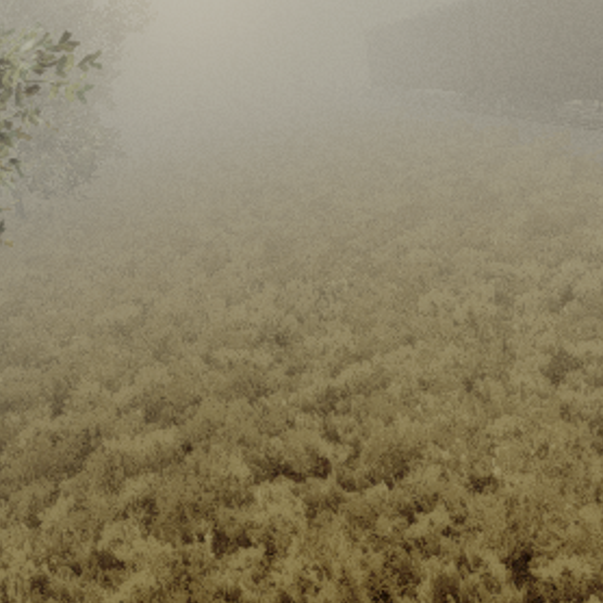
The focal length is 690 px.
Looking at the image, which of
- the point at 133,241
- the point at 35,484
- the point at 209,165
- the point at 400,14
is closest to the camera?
the point at 35,484

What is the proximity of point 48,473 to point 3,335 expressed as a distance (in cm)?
594

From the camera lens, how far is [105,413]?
31.9 feet

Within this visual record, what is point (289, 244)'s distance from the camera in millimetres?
16929

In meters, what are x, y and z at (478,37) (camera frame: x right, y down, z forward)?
(7.04, -10.77, 28.13)

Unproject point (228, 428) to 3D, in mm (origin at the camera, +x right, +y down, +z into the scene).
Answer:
(-988, 1605, 9153)

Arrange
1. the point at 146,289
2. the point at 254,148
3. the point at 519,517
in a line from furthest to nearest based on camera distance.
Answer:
the point at 254,148
the point at 146,289
the point at 519,517

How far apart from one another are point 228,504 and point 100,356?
478 cm

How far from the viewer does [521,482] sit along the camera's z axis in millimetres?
7586

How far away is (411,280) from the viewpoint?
13.3 metres

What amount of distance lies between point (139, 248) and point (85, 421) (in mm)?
11374

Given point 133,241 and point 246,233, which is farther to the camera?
point 133,241

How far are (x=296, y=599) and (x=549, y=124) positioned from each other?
22.8 metres

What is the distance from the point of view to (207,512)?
800 cm

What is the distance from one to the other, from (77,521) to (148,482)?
118 cm

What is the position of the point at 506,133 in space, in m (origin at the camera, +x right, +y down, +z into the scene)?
(7.10, -6.04, 24.96)

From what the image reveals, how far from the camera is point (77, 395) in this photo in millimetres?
10540

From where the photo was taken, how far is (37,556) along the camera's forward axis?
752 cm

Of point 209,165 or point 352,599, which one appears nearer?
point 352,599

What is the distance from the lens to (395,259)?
600 inches

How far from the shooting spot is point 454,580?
665 centimetres

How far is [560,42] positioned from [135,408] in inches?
732
